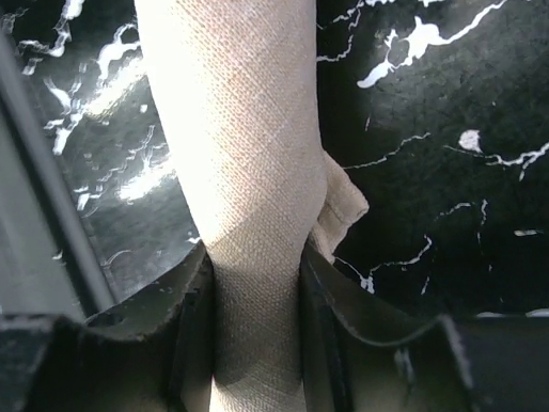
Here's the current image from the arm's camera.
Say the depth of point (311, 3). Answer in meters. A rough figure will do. about 0.11 m
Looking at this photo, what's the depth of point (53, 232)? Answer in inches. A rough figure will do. about 10 in
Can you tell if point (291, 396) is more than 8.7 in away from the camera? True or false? false
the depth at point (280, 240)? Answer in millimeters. about 113 mm
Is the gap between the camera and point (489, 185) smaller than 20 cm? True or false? true
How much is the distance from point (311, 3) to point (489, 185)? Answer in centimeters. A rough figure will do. about 7 cm
